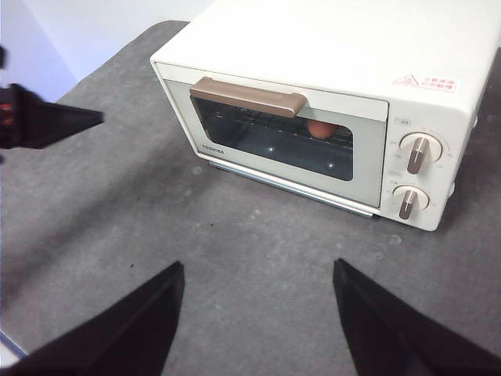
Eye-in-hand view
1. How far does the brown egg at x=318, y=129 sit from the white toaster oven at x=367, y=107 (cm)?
Roughly 8.2 cm in a straight line.
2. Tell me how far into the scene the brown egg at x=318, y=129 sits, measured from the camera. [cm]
That's 39.9 cm.
